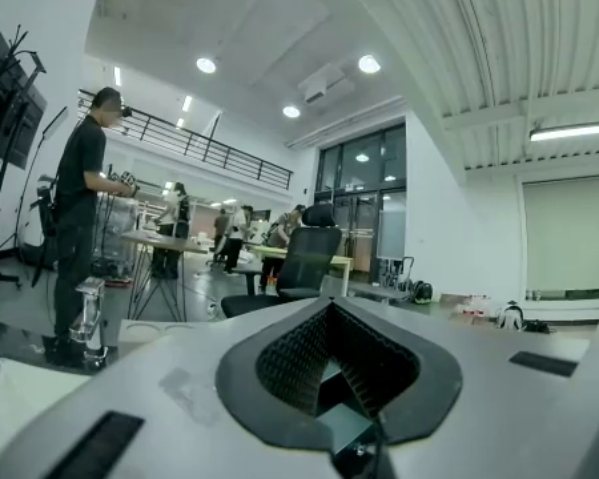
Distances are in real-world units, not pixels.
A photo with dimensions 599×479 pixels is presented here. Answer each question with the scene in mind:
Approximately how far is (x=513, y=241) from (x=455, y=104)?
104.28 inches

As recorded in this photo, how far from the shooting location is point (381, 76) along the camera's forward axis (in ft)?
11.88

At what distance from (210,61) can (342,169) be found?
14.701 feet

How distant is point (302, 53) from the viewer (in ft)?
11.43

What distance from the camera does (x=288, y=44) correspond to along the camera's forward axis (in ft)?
10.81

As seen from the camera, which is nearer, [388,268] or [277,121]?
[388,268]

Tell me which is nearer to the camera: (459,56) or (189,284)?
(459,56)

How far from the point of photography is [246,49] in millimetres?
3546

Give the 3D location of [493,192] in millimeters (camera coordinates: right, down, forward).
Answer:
(3462, -710, 2581)

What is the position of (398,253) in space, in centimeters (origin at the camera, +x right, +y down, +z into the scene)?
(221.9, 37.4, 426.2)

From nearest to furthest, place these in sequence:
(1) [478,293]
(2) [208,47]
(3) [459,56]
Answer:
(3) [459,56] < (1) [478,293] < (2) [208,47]

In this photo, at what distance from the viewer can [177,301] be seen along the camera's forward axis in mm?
2154

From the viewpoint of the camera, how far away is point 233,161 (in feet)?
17.72

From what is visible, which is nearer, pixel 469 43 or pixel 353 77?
pixel 469 43

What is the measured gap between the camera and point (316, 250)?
54.58 inches

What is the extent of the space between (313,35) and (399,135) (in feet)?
10.56

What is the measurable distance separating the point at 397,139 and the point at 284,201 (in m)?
3.71

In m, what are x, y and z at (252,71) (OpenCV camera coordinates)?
(-1.426, -4.377, 4.221)

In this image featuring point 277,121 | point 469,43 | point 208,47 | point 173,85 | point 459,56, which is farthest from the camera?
point 277,121

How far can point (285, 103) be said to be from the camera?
17.385 feet

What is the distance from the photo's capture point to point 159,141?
4299 millimetres

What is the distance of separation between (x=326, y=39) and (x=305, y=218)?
169.32 inches

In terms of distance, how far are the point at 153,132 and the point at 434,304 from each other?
7.17 meters
